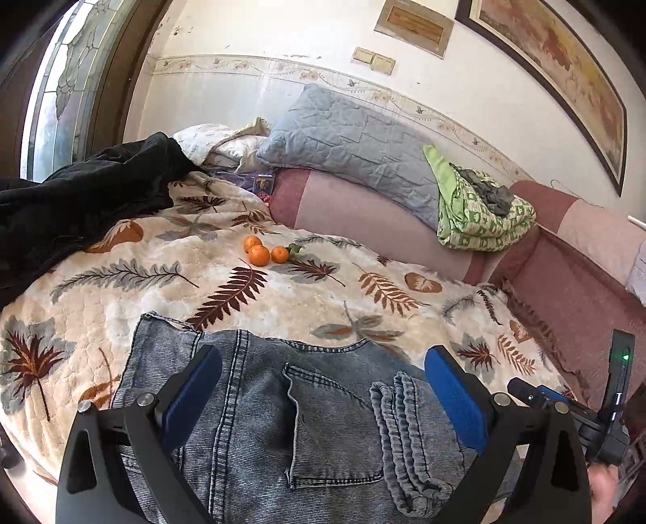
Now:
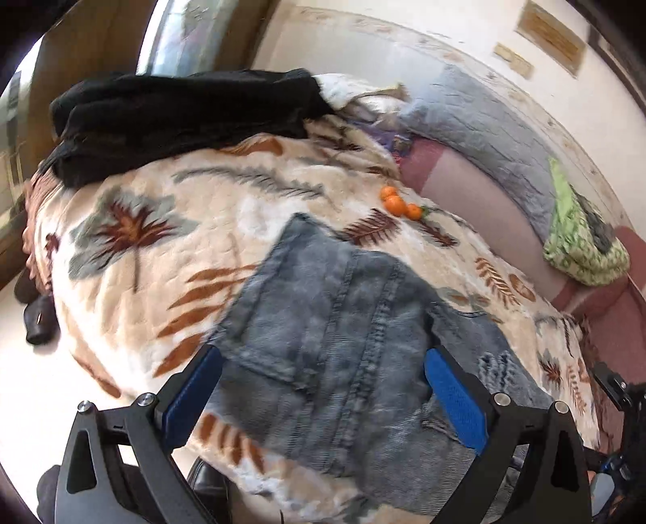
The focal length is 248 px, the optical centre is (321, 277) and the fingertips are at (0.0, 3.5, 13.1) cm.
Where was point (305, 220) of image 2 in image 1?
[151, 319]
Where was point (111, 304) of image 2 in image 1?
[38, 433]
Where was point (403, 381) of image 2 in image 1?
[254, 457]
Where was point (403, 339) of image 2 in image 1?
[253, 414]
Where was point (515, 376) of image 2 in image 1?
[416, 394]
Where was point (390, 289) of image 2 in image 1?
[235, 367]
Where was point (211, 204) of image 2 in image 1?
[83, 319]
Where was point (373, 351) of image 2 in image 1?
[222, 435]
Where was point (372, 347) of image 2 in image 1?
[220, 432]
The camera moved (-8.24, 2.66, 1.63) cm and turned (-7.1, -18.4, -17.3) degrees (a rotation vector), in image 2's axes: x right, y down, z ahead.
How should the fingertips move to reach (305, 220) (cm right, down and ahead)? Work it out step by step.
Same point in image 1: (151, 319)
Lens distortion: too large to triangulate
Depth by eye: about 22.3 cm
Right of the camera: about -1.6 cm
Down from the camera: about -5.2 cm
Offset = (right, down, depth) - fingertips = (-1.6, -5.2, 22.3) - (0.0, 3.5, 13.1) = (-1.6, -8.7, 9.2) cm
Between the fingers? no
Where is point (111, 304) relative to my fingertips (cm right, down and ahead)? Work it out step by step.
Same point in image 1: (38, 433)
Lens distortion: too large to triangulate
Depth by eye: about 13.6 cm
Right of the camera: about -15.9 cm
Down from the camera: about 2.1 cm
Offset = (right, down, depth) - fingertips = (-15.9, 2.1, 13.6) - (0.0, 3.5, 13.1) = (-15.9, -1.4, 0.5) cm
Between the fingers? no
